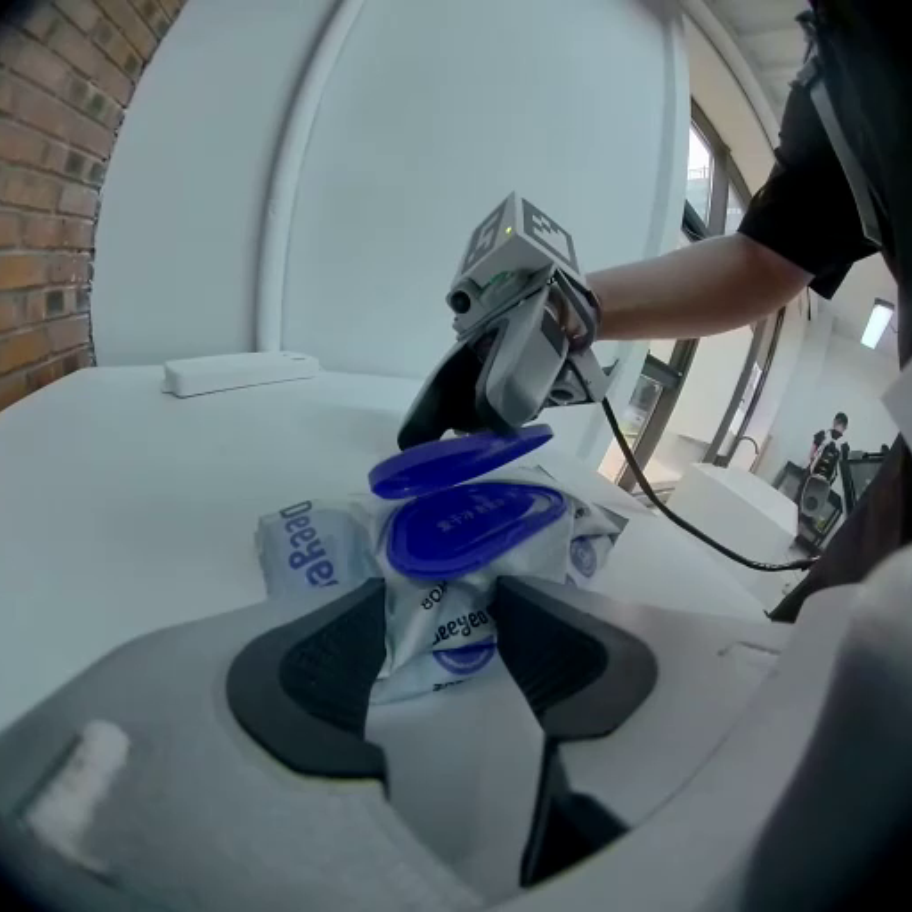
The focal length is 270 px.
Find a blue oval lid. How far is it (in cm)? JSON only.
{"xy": [460, 462], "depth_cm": 11.5}
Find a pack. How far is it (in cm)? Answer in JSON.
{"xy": [309, 545], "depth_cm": 10.7}
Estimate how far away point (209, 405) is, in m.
0.253
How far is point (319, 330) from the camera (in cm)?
45.2
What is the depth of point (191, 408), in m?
0.236
